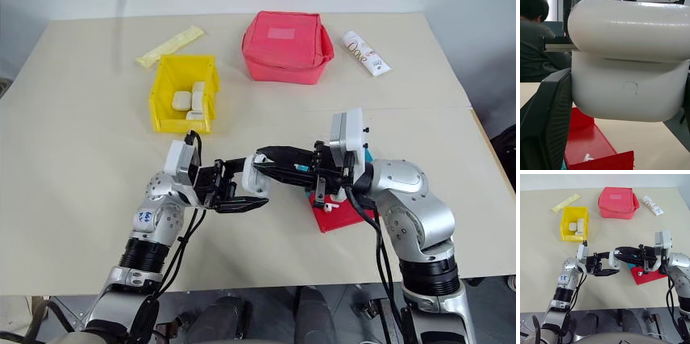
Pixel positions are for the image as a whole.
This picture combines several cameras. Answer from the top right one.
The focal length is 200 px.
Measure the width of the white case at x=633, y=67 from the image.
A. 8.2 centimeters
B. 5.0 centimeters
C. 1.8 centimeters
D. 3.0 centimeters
B
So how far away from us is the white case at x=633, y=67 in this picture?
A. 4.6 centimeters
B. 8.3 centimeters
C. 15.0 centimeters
B
